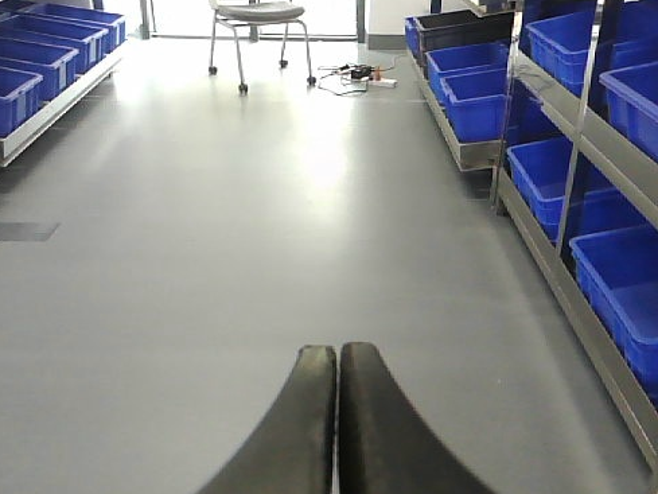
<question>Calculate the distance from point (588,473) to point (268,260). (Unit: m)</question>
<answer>about 1.14 metres</answer>
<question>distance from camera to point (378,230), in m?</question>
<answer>about 2.29 metres</answer>
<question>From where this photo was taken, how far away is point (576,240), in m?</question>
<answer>about 1.60 metres</answer>
